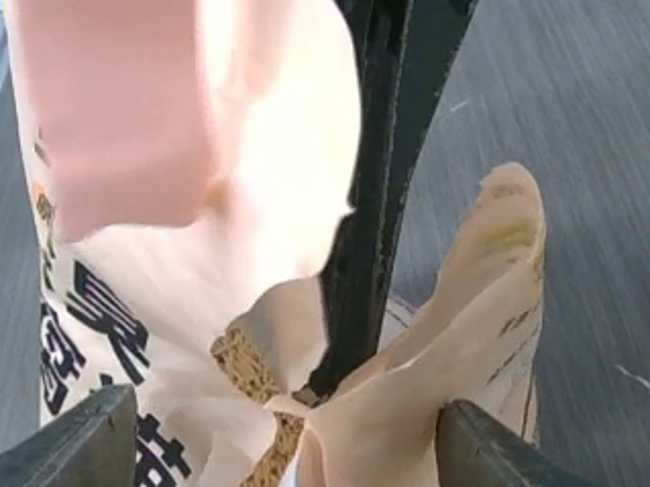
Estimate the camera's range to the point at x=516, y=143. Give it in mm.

394 mm

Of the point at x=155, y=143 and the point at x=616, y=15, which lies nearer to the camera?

the point at x=155, y=143

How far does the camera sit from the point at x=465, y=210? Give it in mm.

378 mm

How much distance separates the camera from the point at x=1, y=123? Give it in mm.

595 mm

